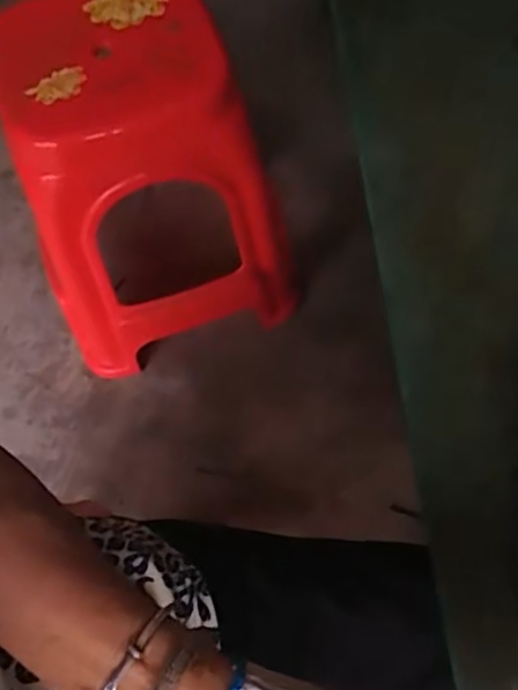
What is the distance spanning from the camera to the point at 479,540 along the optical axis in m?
0.41

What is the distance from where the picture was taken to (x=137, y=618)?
28.2 centimetres

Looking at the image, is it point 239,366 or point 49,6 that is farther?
point 239,366

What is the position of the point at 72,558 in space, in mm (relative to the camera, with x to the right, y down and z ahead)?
(-80, 92, 298)

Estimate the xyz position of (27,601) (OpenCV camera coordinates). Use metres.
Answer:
(-0.098, 0.109, 0.294)

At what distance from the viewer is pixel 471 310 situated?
0.49 metres

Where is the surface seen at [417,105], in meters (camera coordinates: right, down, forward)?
(0.232, -0.349, 0.995)

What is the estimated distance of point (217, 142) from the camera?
0.84m

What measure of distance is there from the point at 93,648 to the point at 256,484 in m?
0.78

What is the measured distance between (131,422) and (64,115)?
49.3 cm

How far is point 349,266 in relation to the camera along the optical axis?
4.369 feet

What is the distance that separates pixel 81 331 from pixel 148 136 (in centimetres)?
39.8

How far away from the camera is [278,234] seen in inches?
41.42

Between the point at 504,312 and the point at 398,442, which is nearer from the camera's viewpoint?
the point at 504,312

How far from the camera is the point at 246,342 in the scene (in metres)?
1.16

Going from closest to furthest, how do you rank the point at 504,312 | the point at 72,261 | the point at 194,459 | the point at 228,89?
1. the point at 504,312
2. the point at 228,89
3. the point at 72,261
4. the point at 194,459

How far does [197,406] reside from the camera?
1125 mm

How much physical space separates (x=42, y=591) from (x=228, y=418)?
0.82 m

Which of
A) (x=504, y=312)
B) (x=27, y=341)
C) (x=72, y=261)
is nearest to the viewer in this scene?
(x=504, y=312)

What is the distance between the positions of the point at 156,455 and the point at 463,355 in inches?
27.30

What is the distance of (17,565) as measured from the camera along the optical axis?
0.30 m

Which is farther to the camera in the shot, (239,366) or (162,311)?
(239,366)

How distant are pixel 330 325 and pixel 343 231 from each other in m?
0.26
